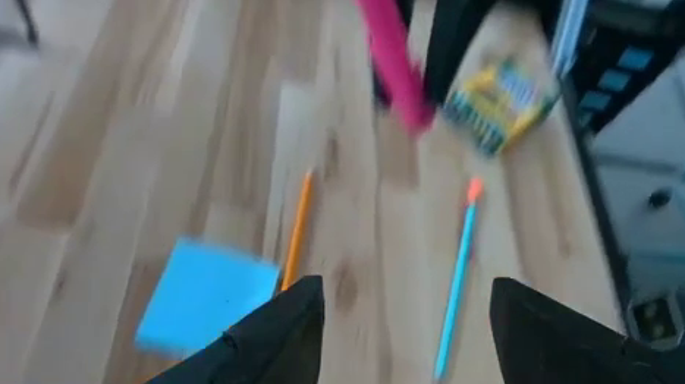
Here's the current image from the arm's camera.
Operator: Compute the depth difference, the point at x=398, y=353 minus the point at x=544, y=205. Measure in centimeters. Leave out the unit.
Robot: -11.0
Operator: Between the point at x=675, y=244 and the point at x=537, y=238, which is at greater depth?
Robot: point at x=675, y=244
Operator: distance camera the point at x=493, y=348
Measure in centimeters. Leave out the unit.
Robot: 36.4
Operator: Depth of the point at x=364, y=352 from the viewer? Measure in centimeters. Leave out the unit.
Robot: 34.2
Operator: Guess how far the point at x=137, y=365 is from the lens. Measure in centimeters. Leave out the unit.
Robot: 30.7
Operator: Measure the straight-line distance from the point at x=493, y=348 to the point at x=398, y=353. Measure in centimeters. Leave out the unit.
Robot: 8.0
